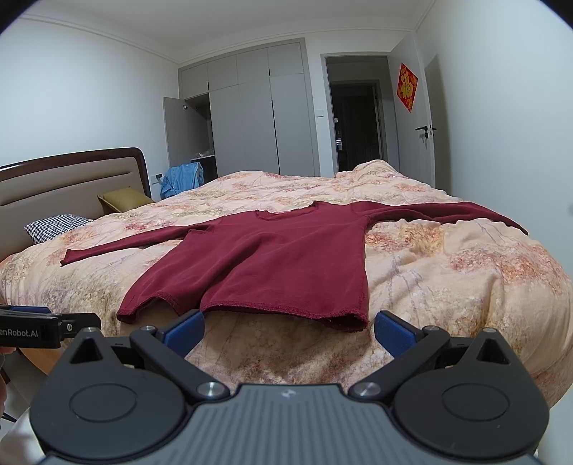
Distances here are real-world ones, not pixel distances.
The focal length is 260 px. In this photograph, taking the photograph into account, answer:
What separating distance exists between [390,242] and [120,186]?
231.5 centimetres

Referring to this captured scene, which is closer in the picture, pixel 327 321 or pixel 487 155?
pixel 327 321

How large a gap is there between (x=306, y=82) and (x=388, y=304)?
3.229 metres

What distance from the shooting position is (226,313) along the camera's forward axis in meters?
0.324

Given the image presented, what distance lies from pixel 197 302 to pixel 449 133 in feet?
9.303

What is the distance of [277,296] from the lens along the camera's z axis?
1.059 ft

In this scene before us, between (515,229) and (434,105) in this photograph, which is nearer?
(515,229)

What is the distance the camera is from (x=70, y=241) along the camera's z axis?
79.7 centimetres

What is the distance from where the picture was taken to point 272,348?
11.41 inches

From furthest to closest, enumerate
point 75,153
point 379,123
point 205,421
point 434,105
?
point 379,123 → point 434,105 → point 75,153 → point 205,421

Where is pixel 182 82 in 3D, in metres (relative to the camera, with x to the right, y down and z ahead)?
(-1.502, -2.315, 2.987)

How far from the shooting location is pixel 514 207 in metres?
1.392

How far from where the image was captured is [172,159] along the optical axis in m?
3.044

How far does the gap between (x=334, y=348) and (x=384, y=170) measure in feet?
4.393

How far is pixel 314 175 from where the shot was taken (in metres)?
3.141

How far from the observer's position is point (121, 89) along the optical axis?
2.040 metres

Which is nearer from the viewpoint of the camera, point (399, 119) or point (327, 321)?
point (327, 321)

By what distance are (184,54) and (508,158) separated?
13.042 feet

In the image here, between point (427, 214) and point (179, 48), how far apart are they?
3868 mm

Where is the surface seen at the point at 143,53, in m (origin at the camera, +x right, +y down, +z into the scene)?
(-1.771, -2.358, 2.214)

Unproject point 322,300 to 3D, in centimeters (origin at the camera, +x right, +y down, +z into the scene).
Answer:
(3.9, 6.2, 30.8)

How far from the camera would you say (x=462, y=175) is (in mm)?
2103

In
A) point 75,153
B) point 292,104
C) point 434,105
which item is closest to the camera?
point 75,153
